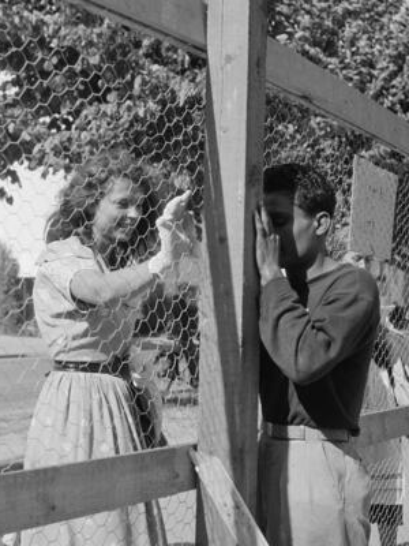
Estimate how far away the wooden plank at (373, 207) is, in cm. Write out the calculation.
Edge pixels: (372, 162), (364, 255)
True size ~ 35.0 cm
Size in the image = sqrt((372 - 364)**2 + (255 - 162)**2) = 93 px
Focal length ~ 990 px
Depth = focal length * true size / size in the image = 990 * 35.0 / 93 = 372.6 cm
